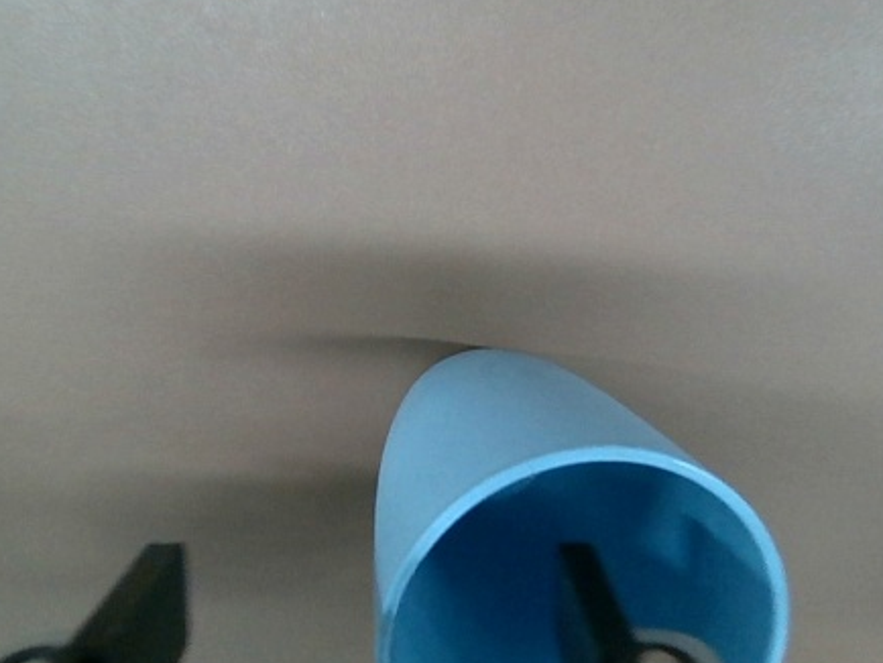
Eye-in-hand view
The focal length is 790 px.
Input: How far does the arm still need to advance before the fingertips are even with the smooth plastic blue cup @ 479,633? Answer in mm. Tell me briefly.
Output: Around 31mm forward.
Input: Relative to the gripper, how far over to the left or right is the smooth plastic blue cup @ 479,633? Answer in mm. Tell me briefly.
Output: Around 25mm right.
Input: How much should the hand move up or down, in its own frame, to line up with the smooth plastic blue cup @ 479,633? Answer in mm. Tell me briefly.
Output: About 31mm down.
